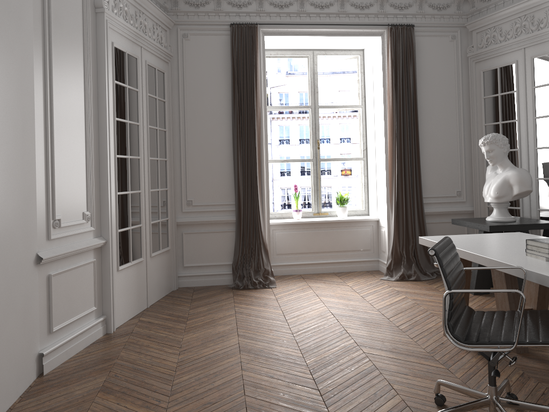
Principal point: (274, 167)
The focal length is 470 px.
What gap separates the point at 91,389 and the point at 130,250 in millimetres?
1616

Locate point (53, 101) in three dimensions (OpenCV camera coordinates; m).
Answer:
(-1.59, -0.48, 3.42)

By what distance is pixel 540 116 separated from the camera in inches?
202

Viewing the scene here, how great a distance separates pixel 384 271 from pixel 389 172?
1.27 metres

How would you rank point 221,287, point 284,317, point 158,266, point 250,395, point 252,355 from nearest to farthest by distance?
point 250,395
point 252,355
point 284,317
point 158,266
point 221,287

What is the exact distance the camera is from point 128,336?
391 cm

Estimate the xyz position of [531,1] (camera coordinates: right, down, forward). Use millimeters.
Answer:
(2779, -1795, 5123)

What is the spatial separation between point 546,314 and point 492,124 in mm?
3769

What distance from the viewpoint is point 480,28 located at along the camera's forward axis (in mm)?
5830

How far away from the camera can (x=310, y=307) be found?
15.2 ft

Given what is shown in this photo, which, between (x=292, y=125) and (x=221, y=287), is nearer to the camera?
(x=221, y=287)

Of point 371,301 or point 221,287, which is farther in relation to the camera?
point 221,287

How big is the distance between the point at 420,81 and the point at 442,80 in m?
0.29

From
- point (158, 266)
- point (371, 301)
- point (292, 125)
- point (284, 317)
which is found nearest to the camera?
point (284, 317)

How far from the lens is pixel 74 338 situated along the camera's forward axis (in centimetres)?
353

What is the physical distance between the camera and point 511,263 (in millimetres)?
2732

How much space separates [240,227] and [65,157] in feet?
8.16

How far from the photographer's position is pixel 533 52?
204 inches

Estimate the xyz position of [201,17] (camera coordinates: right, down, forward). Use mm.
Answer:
(-874, -1805, 5705)

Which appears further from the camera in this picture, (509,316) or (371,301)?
(371,301)

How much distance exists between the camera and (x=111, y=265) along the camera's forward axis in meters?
4.05

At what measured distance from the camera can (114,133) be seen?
4.20 metres

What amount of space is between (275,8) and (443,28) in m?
2.17
